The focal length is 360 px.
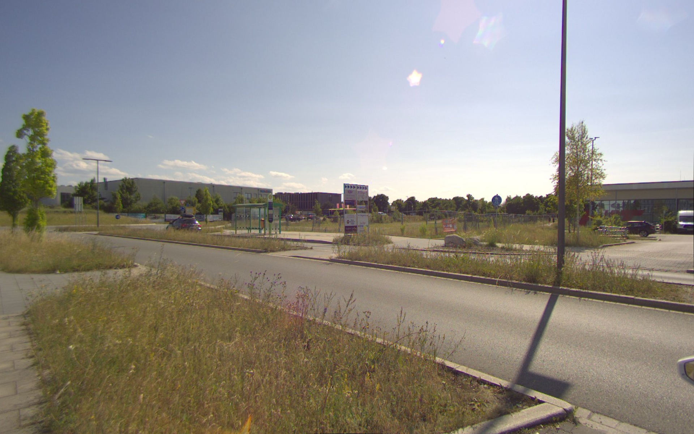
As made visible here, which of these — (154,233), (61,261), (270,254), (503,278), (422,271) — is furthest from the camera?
(154,233)

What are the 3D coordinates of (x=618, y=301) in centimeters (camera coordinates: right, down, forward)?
(461, 134, 610)

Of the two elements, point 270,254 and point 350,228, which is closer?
point 270,254

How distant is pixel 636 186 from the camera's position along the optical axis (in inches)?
2055

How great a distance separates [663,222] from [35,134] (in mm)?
58787

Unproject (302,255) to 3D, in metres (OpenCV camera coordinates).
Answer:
(-1.68, 1.23, 12.69)

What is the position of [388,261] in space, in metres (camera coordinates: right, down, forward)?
(1.10, 1.16, 10.15)

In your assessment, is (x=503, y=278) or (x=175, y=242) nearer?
(x=503, y=278)

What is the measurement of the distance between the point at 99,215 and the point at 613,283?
58.4 meters

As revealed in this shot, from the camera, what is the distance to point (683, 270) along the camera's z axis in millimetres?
10134

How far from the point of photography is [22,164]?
1503 cm

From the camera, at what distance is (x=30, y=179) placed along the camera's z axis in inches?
605

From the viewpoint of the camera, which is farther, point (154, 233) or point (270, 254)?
point (154, 233)

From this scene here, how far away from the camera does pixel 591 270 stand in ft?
25.6

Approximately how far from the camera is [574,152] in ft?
67.1

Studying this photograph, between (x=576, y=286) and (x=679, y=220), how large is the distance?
157 ft

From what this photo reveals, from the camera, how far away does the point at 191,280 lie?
7317mm

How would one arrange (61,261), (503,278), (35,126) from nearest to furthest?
(503,278), (61,261), (35,126)

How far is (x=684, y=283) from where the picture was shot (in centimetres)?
737

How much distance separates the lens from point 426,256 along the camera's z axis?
10.1m

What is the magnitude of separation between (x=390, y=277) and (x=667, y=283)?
566 centimetres

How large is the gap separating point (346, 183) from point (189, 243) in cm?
942

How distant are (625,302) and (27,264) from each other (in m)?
14.2
